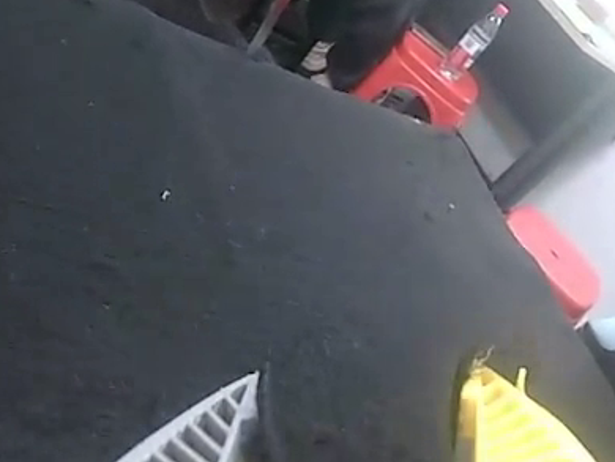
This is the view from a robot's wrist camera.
What's the camera's distance to the spot at x=571, y=456?
It's about 0.098 m away.
Which one is deeper in the image, the spot at x=226, y=26 or the spot at x=316, y=404?
The spot at x=226, y=26 is more distant.
Can you measure the spot at x=484, y=267 to the spot at x=226, y=26?
About 1.072 m.
the spot at x=103, y=259 or the spot at x=499, y=305 nearer to camera
The spot at x=103, y=259 sits closer.
Distance from the spot at x=100, y=193 to the spot at x=499, y=305?
0.243 m
Of the spot at x=484, y=267 and the spot at x=100, y=193, which has the smaller depth?
The spot at x=100, y=193 is the nearer one.
Please estimate how far the spot at x=103, y=259 lies from the spot at x=316, y=404.
roughly 0.096 m
